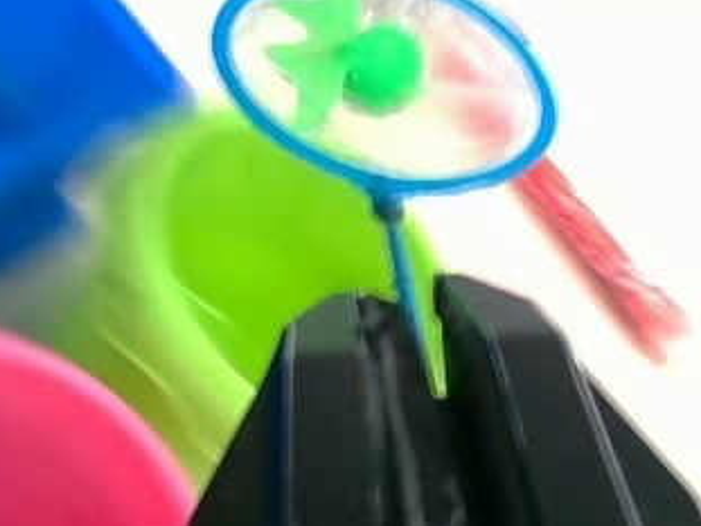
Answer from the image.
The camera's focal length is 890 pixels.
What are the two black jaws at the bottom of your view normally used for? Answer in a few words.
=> Gripping and holding objects
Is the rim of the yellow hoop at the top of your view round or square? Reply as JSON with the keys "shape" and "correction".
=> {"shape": "round", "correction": "The hoop's rim is blue, not yellow."}
Relative to point (503, 396), how far back does the point at pixel (355, 66) sit? Reply in plain English.
=> The point at pixel (355, 66) sits 11.3 cm further back.
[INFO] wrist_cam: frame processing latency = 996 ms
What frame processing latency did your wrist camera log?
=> The logged frame processing latency was 996 ms.
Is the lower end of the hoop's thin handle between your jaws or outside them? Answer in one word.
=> Between
